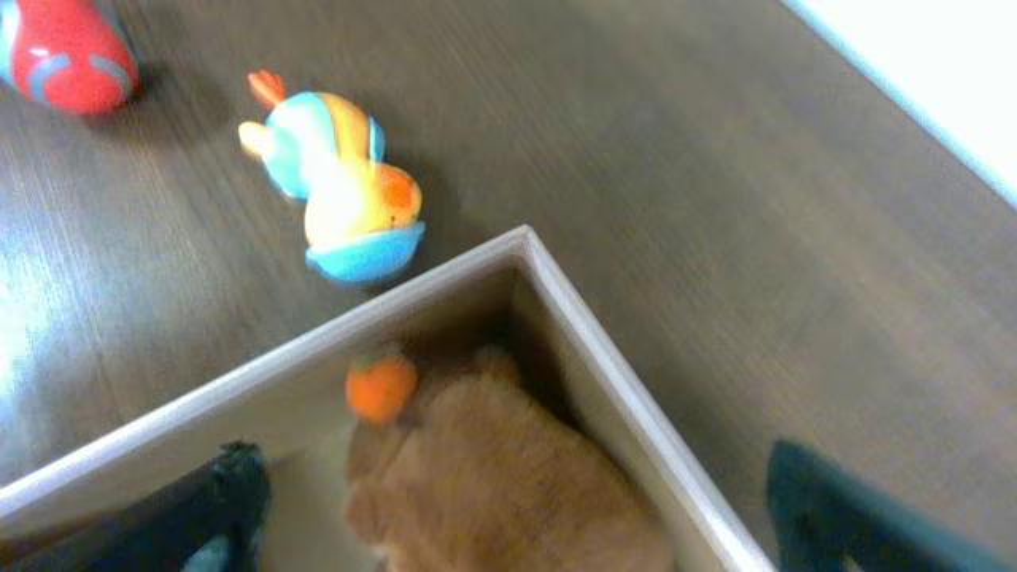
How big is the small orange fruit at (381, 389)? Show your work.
True size ≈ 2.2 cm
Opposite edges: (381, 355), (381, 423)
Apparent size = 423 − 355 = 68 px
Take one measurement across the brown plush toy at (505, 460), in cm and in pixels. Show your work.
True size ≈ 8.5 cm
Opposite edges: (348, 460), (609, 460)
Apparent size = 609 − 348 = 261 px
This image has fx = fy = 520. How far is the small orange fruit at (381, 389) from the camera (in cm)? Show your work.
Distance from the camera = focal length × true size / apparent size = 520 × 2.2 / 68 = 16.8 cm
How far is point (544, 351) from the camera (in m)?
0.185
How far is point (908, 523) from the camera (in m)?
0.065
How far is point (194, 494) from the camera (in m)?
0.075
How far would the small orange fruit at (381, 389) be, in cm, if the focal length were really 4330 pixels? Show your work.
Distance from the camera = focal length × true size / apparent size = 4330 × 2.2 / 68 = 140.1 cm
